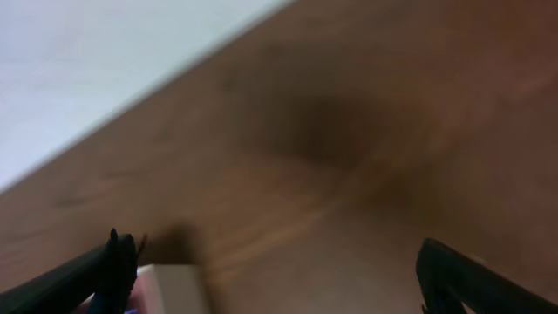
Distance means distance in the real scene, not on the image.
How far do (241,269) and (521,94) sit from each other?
384 mm

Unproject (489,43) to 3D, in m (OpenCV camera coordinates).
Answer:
(0.270, -0.142, 0.354)

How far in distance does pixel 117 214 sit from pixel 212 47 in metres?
0.31

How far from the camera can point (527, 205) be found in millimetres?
284

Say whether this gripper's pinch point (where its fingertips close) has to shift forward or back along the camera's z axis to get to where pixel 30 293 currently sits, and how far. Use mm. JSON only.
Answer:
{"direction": "back", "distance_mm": 36}

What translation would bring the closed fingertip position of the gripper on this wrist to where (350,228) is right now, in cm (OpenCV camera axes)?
(8.5, 4.8, 22.9)

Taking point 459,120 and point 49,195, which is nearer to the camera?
point 459,120

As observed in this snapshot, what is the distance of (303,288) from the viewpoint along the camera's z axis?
31.5 cm

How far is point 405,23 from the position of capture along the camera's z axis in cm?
39.9

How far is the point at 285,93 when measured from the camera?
0.41 metres

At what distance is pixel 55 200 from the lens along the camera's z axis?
464 millimetres

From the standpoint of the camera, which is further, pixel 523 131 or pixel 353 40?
pixel 353 40

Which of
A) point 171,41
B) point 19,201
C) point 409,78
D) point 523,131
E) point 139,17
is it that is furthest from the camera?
point 19,201

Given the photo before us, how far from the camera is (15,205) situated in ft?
1.59

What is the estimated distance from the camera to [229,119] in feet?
1.39

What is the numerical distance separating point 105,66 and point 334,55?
13.62 inches

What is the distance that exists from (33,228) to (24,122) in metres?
0.17

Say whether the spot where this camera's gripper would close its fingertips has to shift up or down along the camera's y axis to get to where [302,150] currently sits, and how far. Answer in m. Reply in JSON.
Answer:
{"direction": "up", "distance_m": 0.042}

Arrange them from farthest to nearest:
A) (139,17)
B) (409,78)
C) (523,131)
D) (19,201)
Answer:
(19,201), (139,17), (409,78), (523,131)

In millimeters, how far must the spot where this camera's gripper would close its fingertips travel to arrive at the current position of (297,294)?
251

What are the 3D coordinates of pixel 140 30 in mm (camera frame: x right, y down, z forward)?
(-197, -181, 408)

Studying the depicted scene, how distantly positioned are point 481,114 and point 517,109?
0.04m

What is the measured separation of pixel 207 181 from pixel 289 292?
0.18 m

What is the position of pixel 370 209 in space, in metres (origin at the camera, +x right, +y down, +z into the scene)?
(0.109, 0.062, 0.324)

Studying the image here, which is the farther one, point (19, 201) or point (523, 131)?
point (19, 201)

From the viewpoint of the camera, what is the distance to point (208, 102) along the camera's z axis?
0.45 m

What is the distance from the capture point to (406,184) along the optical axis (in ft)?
1.06
